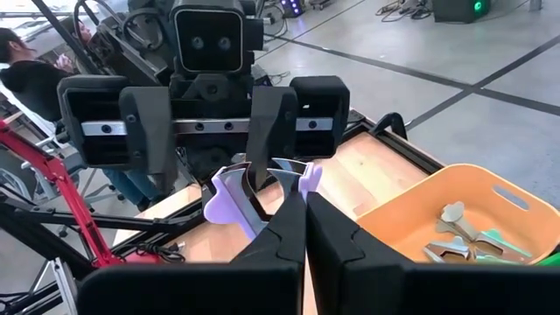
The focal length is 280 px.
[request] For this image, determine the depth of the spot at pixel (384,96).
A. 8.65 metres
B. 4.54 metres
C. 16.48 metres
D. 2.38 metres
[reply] D
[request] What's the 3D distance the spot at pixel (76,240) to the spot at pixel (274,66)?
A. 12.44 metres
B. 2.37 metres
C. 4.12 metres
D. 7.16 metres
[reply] C
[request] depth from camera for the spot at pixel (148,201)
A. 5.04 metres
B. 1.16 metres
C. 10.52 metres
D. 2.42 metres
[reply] D
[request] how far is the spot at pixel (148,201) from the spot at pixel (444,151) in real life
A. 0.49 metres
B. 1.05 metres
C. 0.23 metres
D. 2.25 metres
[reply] D
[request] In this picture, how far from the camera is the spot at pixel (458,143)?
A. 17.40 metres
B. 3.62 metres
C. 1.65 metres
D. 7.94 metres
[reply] C
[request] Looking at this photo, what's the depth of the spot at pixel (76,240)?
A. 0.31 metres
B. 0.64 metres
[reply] B
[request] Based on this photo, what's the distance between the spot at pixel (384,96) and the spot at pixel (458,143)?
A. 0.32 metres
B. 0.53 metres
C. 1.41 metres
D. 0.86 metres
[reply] D
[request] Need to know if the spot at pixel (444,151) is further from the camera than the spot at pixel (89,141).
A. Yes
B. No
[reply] A
